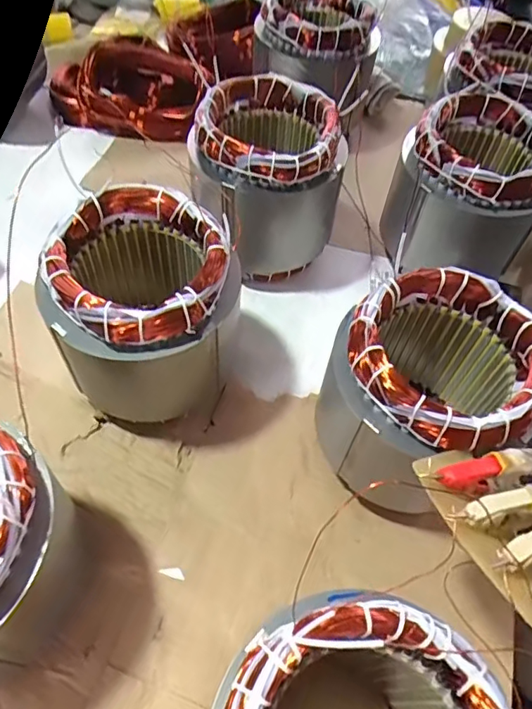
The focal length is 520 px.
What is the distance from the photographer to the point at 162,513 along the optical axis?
439mm

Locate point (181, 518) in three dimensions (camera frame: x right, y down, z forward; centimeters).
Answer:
(-7.1, 13.8, 43.8)

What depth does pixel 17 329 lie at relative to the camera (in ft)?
1.744

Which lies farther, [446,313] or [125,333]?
[446,313]

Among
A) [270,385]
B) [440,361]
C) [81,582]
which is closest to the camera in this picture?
[81,582]

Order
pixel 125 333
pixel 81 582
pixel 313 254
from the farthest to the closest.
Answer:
pixel 313 254, pixel 81 582, pixel 125 333

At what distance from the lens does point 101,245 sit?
0.436 meters

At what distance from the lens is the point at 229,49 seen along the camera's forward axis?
0.817m

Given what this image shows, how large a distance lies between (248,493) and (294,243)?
0.259 metres

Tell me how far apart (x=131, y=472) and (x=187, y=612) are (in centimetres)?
12.7

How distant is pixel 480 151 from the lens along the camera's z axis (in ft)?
1.963

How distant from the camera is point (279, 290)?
0.590 meters

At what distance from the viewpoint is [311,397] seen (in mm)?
509

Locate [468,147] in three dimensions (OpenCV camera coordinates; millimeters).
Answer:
(227, -232, 583)

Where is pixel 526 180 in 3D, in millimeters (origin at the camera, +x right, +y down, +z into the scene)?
(232, -155, 463)

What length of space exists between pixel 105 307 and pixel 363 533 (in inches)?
11.12

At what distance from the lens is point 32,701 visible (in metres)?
0.362

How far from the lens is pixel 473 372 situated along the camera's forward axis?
430 mm

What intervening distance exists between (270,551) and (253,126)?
42.8 centimetres

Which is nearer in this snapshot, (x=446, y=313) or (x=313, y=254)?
(x=446, y=313)

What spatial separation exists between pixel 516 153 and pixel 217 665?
593 millimetres

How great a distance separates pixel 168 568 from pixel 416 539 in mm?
208
